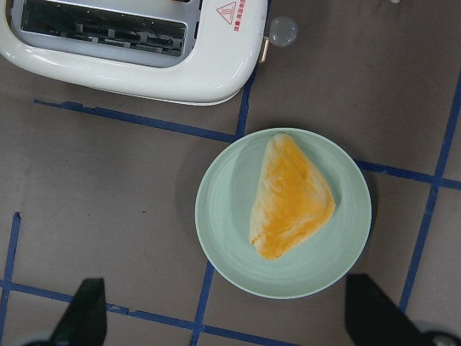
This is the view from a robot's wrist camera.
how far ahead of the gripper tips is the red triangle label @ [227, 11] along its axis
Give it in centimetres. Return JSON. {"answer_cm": 15.3}
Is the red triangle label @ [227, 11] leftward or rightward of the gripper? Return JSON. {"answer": "right"}
